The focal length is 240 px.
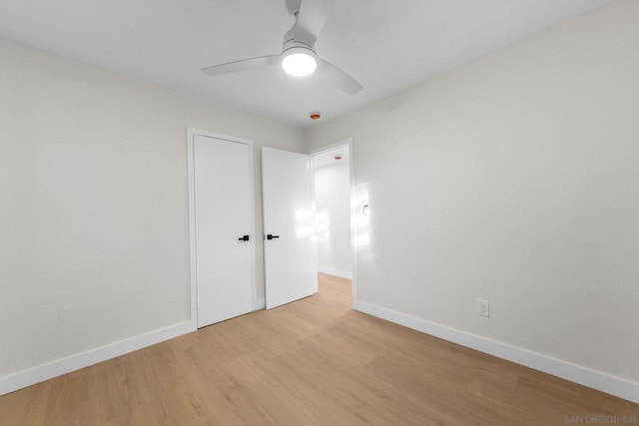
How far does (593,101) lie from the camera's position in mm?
1552

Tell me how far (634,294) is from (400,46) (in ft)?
7.21

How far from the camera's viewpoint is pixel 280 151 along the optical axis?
3.19 m

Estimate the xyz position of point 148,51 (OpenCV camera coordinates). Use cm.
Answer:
(-130, -122, 183)

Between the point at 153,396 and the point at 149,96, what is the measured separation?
2.47 m

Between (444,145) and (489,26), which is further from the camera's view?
(444,145)

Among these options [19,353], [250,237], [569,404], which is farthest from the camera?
[250,237]

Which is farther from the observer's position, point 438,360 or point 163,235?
point 163,235

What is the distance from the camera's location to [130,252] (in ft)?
7.06

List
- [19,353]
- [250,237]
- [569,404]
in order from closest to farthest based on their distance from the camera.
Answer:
[569,404] → [19,353] → [250,237]

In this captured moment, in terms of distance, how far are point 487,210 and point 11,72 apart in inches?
146

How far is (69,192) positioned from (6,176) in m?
0.32

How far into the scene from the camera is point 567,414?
4.47ft

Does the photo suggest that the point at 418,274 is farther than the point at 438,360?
Yes

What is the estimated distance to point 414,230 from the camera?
2.42 m

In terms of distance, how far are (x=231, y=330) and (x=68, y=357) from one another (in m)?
1.20

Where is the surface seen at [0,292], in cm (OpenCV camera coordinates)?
(-218, 55, 165)

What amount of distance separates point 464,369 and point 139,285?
2.78 meters

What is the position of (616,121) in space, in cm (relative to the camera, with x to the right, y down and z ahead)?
(183, -57, 149)

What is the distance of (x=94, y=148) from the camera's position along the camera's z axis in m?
2.01

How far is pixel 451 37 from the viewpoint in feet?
5.72

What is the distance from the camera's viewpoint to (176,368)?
6.19ft

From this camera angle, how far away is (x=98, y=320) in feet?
6.54
